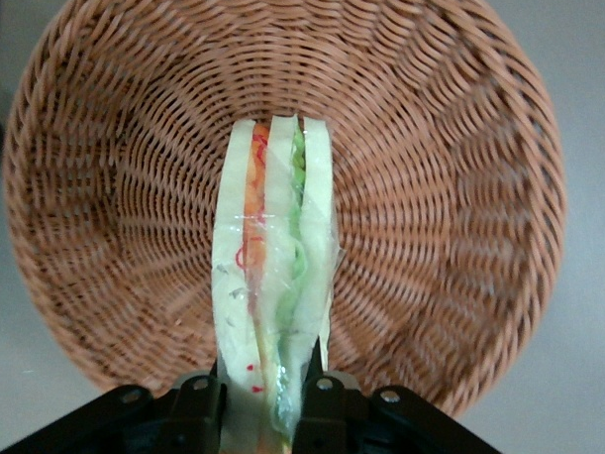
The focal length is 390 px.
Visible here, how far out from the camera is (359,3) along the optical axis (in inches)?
7.35

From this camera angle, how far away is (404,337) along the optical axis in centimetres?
24.7

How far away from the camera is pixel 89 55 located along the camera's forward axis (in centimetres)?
20.0

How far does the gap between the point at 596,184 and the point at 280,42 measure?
205mm

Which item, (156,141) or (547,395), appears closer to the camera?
(156,141)

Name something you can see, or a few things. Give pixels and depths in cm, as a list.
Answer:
- basket (458, 236): 22.6 cm
- sandwich (272, 315): 12.9 cm

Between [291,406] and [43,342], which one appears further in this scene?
[43,342]

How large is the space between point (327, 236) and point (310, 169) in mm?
29

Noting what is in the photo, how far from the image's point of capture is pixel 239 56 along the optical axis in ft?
0.72

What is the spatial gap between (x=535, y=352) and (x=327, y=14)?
0.817 feet

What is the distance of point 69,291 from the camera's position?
23.7 cm

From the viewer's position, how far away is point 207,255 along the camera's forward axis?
0.26m

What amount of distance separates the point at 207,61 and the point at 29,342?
0.845 ft

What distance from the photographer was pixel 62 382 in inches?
12.02

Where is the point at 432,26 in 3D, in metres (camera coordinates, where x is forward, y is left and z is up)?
(0.177, -0.060, 0.092)

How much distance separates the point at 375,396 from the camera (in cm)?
10.9

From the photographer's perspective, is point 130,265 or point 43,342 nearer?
point 130,265

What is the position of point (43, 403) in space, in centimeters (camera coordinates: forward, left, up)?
(31.2, 21.3, -14.5)
